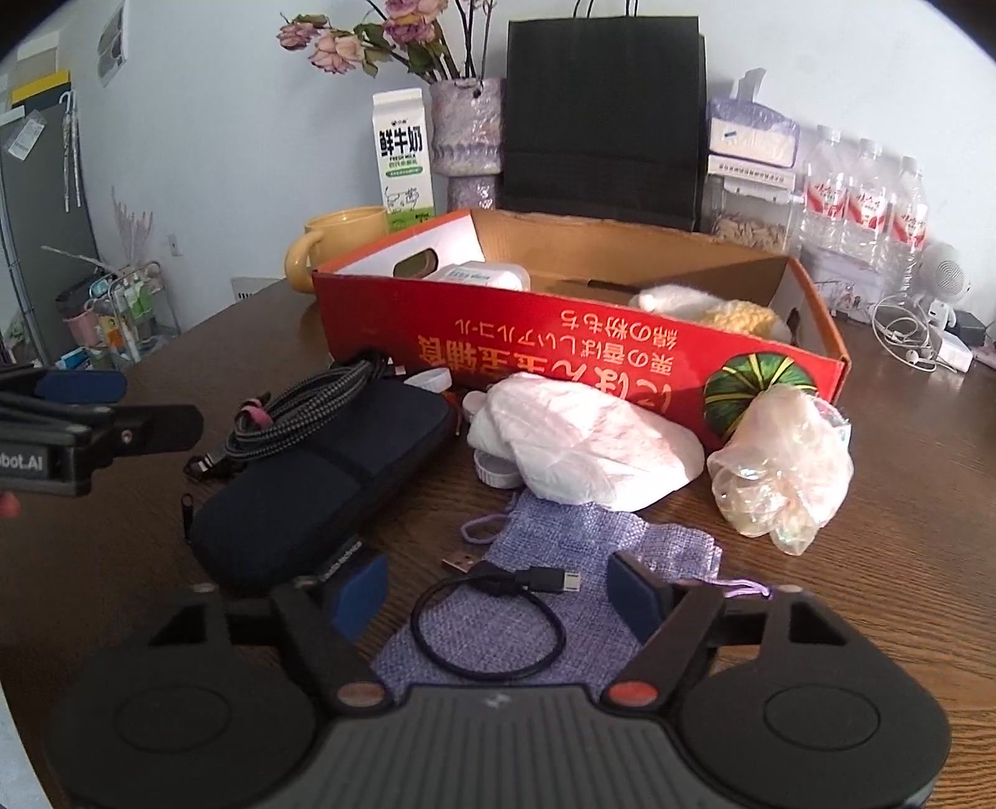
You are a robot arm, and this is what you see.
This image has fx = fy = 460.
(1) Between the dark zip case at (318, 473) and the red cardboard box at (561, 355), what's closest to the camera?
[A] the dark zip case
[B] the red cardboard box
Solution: [A] the dark zip case
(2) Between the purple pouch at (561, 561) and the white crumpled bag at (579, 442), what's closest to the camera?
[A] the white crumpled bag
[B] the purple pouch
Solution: [B] the purple pouch
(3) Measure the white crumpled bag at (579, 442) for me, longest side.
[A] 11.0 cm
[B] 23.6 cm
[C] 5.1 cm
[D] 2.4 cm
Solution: [A] 11.0 cm
